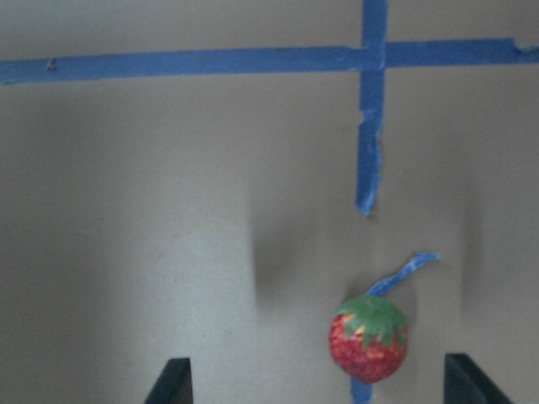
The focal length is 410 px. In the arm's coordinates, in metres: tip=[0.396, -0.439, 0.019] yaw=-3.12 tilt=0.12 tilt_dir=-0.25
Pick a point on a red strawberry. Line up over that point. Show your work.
Red strawberry: pixel (368, 330)
Where the gripper would land: (317, 344)
Error right in the picture ≈ 0.020 m
Error up in the picture ≈ 0.016 m
Picture right, in the arm's axes = (cos(yaw), sin(yaw)) = (cos(-3.12), sin(-3.12)) = (-1.000, -0.022)
Picture up, in the arm's axes = (-sin(yaw), cos(yaw)) = (0.022, -1.000)
Move = error right · picture right + error up · picture up = 0.020 · (-1.000, -0.022) + 0.016 · (0.022, -1.000) = (-0.020, -0.016) m
New position = tip + move = (0.396, -0.439) + (-0.020, -0.016) = (0.376, -0.455) m
Length of the move = √((-0.020)² + (-0.016)²) = 0.026 m
Already lined up (within 0.02 m)? 0.026 ≥ 0.02, so no
